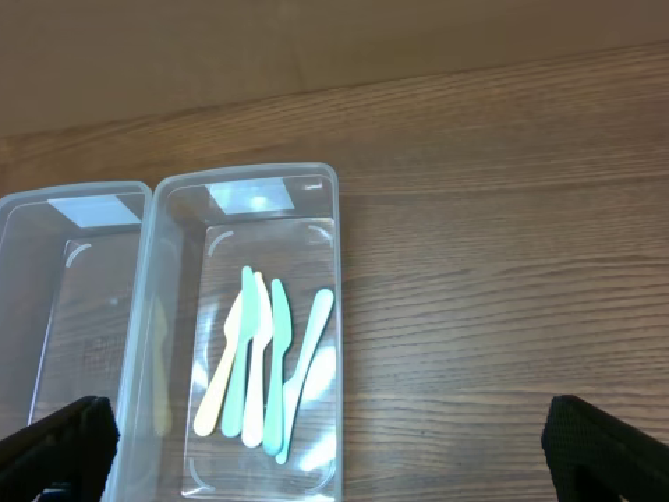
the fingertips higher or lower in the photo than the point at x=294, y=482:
higher
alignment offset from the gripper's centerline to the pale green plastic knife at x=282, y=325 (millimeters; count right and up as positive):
(-45, -198)
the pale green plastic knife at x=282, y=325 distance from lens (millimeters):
474
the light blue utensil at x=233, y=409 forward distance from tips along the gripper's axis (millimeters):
274
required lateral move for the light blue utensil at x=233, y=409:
left
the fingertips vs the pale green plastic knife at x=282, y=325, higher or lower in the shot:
lower
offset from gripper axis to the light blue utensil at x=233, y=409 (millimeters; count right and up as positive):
(-93, -264)
